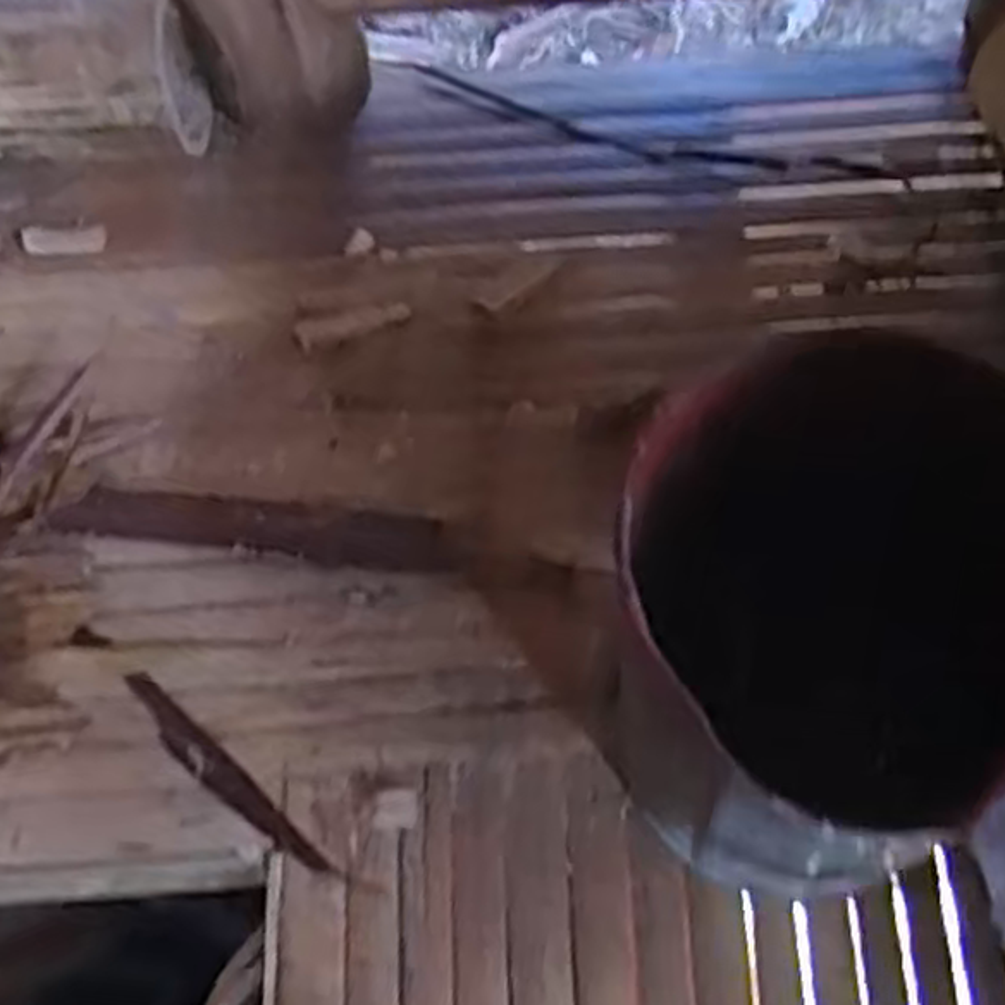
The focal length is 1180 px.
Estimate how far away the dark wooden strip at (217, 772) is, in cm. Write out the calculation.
Edge pixels: (124, 676), (320, 872)
True span ≈ 13.0 cm
Span in the image = sqrt((320 - 124)^2 + (872 - 676)^2) = 277 px
Depth = focal length * true span / span in the image = 1180 * 13.0 / 277 = 55.4 cm
